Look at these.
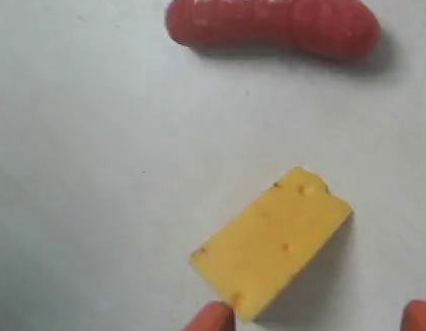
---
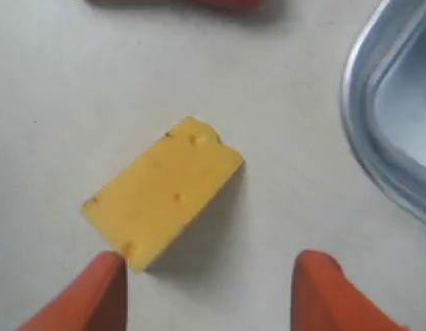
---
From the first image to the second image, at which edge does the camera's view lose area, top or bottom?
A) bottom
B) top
B
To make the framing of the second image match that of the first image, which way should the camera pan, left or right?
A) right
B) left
B
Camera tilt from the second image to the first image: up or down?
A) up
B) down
A
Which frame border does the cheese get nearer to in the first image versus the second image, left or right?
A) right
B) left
A
